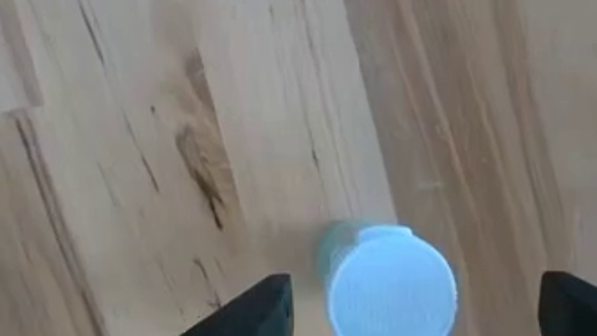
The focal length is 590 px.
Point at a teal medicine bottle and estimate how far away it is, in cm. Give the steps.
Position in the image: (394, 298)
Endpoints: (325, 293), (457, 293)
Span in the image = 457 - 325 = 132 px
True span ≈ 2.7 cm
Depth = focal length * true span / span in the image = 590 * 2.7 / 132 = 12.1 cm
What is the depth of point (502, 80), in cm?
18.1
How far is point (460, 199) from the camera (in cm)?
18.1
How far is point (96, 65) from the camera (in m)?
0.160
